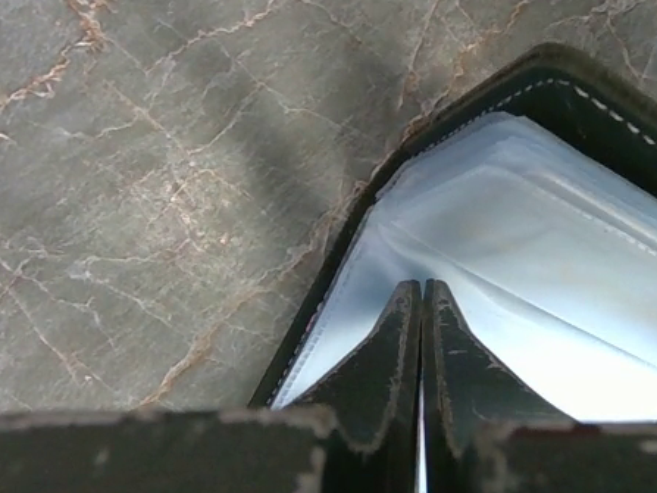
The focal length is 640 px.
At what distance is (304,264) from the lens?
0.15m

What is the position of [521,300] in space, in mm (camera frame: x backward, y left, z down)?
(-145, -45, 13)

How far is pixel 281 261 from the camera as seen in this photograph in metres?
0.15

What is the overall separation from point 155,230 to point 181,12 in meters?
0.05

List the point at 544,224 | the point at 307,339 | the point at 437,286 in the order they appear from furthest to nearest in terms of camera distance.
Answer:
the point at 307,339 → the point at 437,286 → the point at 544,224

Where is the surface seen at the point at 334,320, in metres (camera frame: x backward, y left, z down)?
(-0.155, -0.002, 0.018)

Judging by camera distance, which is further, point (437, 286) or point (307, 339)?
point (307, 339)

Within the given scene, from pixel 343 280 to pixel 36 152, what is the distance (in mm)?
72

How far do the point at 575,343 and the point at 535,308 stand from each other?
16 millimetres

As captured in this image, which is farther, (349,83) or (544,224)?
(349,83)

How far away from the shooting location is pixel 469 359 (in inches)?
3.71

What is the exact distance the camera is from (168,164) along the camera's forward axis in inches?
5.80

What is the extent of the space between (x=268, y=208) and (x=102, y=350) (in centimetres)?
5.1

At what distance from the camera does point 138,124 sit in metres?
0.14

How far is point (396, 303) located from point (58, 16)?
0.09 meters

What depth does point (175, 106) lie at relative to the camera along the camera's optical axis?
0.14 m

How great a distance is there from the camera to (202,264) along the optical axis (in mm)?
154

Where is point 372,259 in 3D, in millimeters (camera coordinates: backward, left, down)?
(-149, -11, 3)

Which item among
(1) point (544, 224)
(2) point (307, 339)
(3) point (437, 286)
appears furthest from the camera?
(2) point (307, 339)

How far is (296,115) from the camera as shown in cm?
14.5

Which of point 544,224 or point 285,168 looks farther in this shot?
point 285,168

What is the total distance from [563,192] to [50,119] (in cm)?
10.9

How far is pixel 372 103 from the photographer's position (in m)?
0.14
